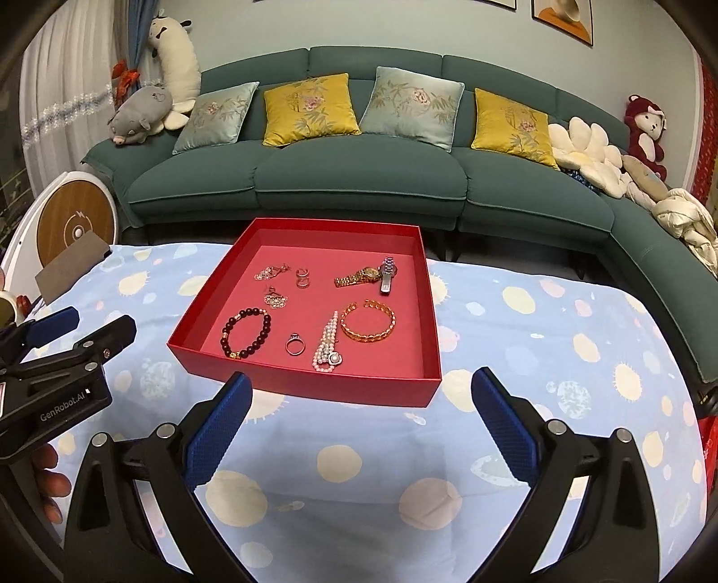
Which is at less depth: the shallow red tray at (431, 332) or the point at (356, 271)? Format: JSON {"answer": "shallow red tray at (431, 332)"}
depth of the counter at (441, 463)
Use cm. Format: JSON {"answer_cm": 18.5}
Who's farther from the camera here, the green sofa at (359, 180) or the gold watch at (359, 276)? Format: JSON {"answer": "green sofa"}
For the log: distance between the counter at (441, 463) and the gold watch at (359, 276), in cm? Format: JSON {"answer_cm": 23.8}
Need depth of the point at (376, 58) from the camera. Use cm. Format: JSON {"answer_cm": 104.5}
